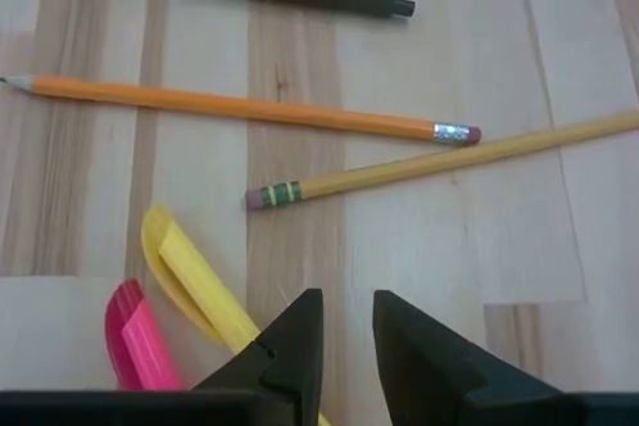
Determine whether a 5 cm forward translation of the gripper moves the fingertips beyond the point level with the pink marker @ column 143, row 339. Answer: yes
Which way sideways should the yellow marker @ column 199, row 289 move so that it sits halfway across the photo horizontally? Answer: right
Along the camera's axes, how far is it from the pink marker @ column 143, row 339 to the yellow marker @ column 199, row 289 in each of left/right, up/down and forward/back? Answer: 1.7 cm right, 1.6 cm up, 0.7 cm forward
